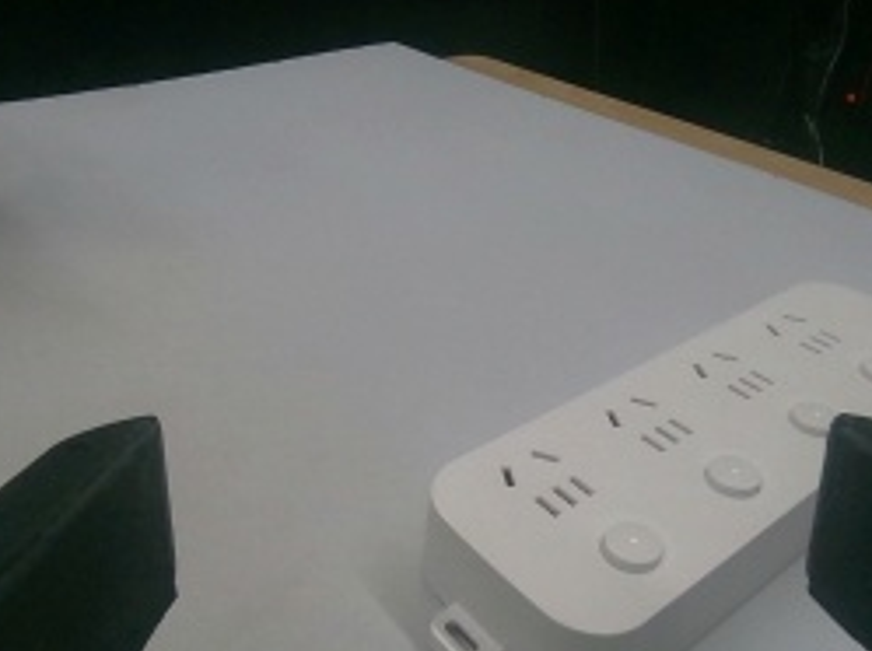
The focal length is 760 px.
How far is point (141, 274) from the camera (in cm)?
34.7
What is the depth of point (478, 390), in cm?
28.5
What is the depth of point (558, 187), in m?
0.445
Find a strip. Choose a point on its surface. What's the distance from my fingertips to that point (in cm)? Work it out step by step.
Where the fingertips would meet: pixel (468, 446), depth ≈ 11.2 cm
Strip: pixel (698, 470), depth ≈ 20.7 cm
Forward = object depth - fingertip depth = 20.7 - 11.2 = 9.5 cm
Right of the fingertips ≈ 7.0 cm
Down from the fingertips ≈ 1.2 cm
Straight-line distance = √(forward² + right² + down²) = √(9.5² + 7.0² + 1.2²) = 11.9 cm
